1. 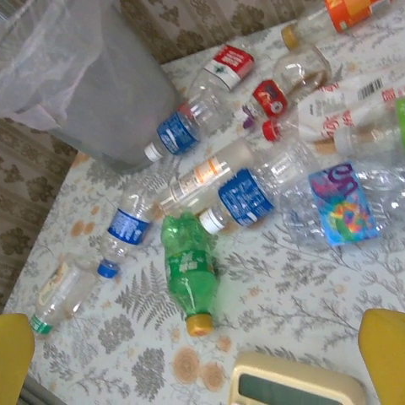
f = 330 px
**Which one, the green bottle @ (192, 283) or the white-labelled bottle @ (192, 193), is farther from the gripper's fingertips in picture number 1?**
white-labelled bottle

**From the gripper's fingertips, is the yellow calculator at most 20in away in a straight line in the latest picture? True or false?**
True

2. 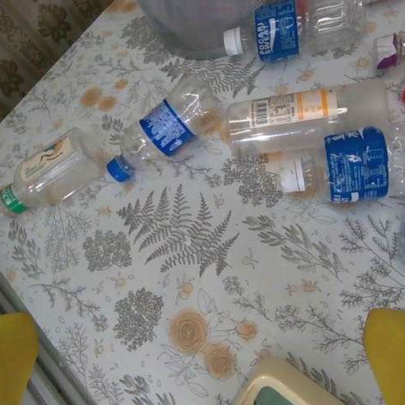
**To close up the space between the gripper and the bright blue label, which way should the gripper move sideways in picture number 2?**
right

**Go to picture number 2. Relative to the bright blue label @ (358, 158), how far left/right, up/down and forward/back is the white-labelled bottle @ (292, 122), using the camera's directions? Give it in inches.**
left 1.7 / up 1.6 / forward 1.7

